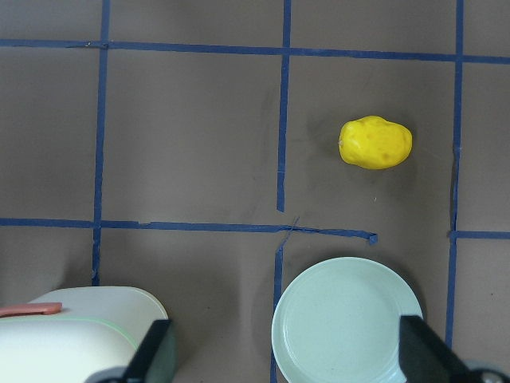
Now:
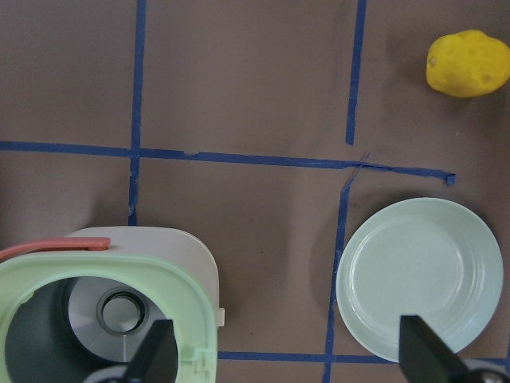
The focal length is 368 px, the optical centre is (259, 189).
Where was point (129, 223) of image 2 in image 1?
[92, 283]
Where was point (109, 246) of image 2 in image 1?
[61, 310]
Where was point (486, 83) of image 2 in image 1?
[386, 160]
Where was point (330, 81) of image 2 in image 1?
[261, 159]
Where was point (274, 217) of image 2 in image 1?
[218, 276]
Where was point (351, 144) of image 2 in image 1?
[282, 210]
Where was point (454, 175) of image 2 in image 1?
[376, 235]
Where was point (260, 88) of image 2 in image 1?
[201, 167]
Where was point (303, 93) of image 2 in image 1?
[238, 170]
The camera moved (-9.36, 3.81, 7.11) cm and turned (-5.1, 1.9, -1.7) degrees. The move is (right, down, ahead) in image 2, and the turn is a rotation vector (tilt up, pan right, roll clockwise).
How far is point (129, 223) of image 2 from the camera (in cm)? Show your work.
Match in image 1: (92, 283)
Lens distortion: small
Corrected for the turn = (92, 283) rotated by (5.1, -1.9, 1.7) degrees = (78, 245)
Shift in x = 78 − 129 = -51 px
Pixels from centre = 78 − 259 = -181 px
Depth = (focal length × move right − pixels from centre × move ahead) ÷ shift = (368 × (-9.36) − (-181) × 7.11) ÷ (-51) = (-3444.48 − (-1286.91)) ÷ (-51) = -2157.57 ÷ (-51) = 42.3 cm
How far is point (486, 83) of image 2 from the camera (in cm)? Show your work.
Match in image 1: (386, 160)
Lens distortion: small
Corrected for the turn = (386, 160) rotated by (5.1, -1.9, 1.7) degrees = (375, 131)
Shift in x = 375 − 486 = -111 px
Pixels from centre = 375 − 259 = 116 px
Depth = (focal length × move right − pixels from centre × move ahead) ÷ shift = (368 × (-9.36) − 116 × 7.11) ÷ (-111) = (-3444.48 − 824.76) ÷ (-111) = -4269.24 ÷ (-111) = 38.5 cm
